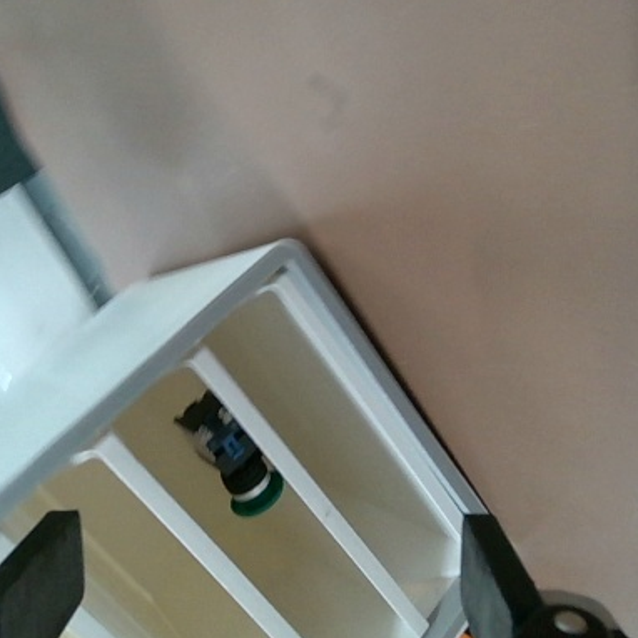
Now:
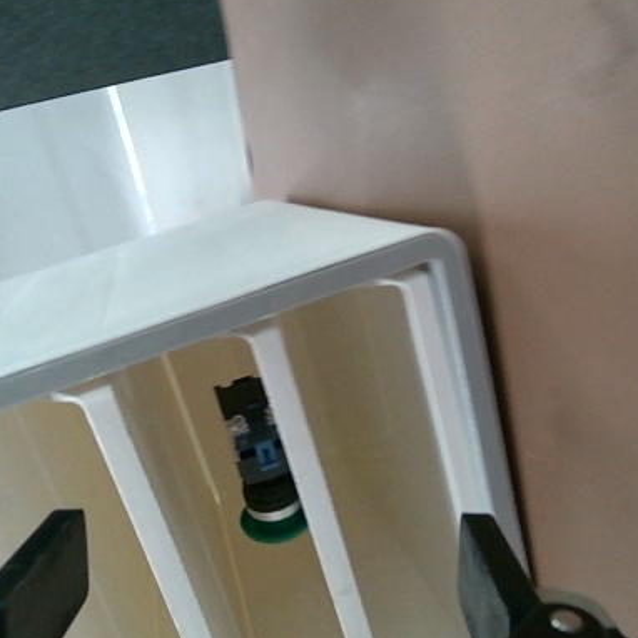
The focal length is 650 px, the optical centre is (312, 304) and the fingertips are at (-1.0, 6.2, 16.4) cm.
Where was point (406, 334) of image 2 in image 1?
[291, 320]
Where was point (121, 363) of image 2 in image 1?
[112, 413]
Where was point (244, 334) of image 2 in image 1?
[187, 360]
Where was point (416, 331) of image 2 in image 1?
[296, 314]
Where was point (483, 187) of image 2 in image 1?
[298, 203]
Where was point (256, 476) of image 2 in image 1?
[231, 466]
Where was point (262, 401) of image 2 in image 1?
[214, 407]
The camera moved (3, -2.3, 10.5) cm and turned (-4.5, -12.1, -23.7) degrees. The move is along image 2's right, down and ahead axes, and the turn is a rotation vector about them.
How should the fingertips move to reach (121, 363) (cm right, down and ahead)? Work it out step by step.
Match in image 1: (112, 413)
Lens distortion: small
Without the rotation = (112, 413) rotated by (4.5, 12.1, 23.7) degrees = (237, 301)
Disparity in x = 237 − 121 = 116 px
Pixels from centre = 237 − 312 = -75 px
Depth = (focal length × move right − pixels from centre × move ahead) / disparity = (650 × 3 − (-75) × 10.5) / 116 = (1950 − (-787.5)) / 116 = 2737.5 / 116 = 23.6 cm
Right of the camera = (x − centre x) × depth / focal length = (121 − 312) × 23.6 / 650 = -6.9 cm
Down from the camera = (y − centre y) × depth / focal length = (363 − 304) × 23.6 / 650 = 2.1 cm
Offset = (right, down, depth) − fingertips = (-6.9, 2.1, 23.6) − (-1.0, 6.2, 16.4) = (-5.9, -4.1, 7.2) cm
Between the fingers? no
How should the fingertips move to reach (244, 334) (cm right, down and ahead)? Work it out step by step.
Match in image 1: (187, 360)
Lens distortion: small
Without the rotation = (187, 360) rotated by (4.5, 12.1, 23.7) degrees = (321, 283)
Disparity in x = 321 − 244 = 77 px
Pixels from centre = 321 − 312 = 9 px
Depth = (focal length × move right − pixels from centre × move ahead) / disparity = (650 × 3 − 9 × 10.5) / 77 = (1950 − 94.5) / 77 = 1855.5 / 77 = 24.1 cm
Right of the camera = (x − centre x) × depth / focal length = (244 − 312) × 24.1 / 650 = -2.5 cm
Down from the camera = (y − centre y) × depth / focal length = (334 − 304) × 24.1 / 650 = 1.1 cm
Offset = (right, down, depth) − fingertips = (-2.5, 1.1, 24.1) − (-1.0, 6.2, 16.4) = (-1.5, -5.1, 7.7) cm
Between the fingers? no
